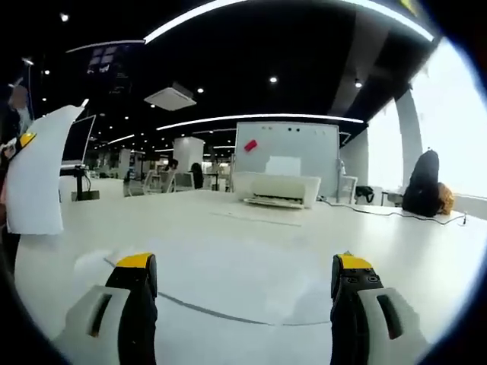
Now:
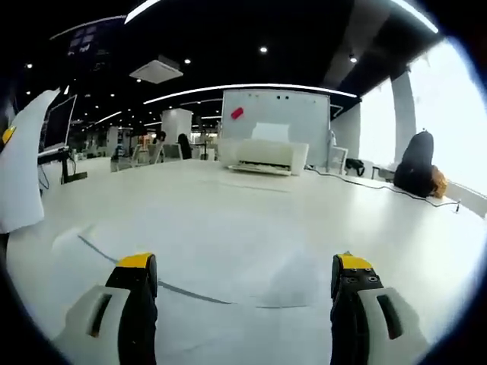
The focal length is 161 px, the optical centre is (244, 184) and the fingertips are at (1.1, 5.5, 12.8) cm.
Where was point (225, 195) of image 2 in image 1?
[239, 227]
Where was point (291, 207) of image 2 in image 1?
[303, 238]
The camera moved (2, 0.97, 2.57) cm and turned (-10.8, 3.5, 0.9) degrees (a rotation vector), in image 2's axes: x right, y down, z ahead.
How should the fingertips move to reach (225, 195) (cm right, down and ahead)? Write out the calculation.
Same point in image 1: (239, 227)
Lens distortion: small
With the camera's turn undone = (239, 227) rotated by (10.8, -3.5, -0.9) degrees = (230, 196)
Disparity in x = 230 − 225 = 5 px, too small to triangulate
Depth ≈ 36.0 cm
Right of the camera ≈ -4.2 cm
Down from the camera ≈ 2.3 cm
Offset = (right, down, depth) − fingertips = (-4.2, 2.3, 36.0) − (1.1, 5.5, 12.8) = (-5.3, -3.2, 23.2) cm
Between the fingers? no
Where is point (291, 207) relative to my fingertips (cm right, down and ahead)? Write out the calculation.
Same point in image 1: (303, 238)
Lens distortion: small
With the camera's turn undone = (303, 238) rotated by (10.8, -3.5, -0.9) degrees = (290, 204)
Disparity in y = 204 − 207 = -3 px, too small to triangulate
Depth ≈ 30.2 cm
Right of the camera ≈ 9.2 cm
Down from the camera ≈ 4.6 cm
Offset = (right, down, depth) − fingertips = (9.2, 4.6, 30.2) − (1.1, 5.5, 12.8) = (8.1, -0.9, 17.4) cm
Between the fingers? no
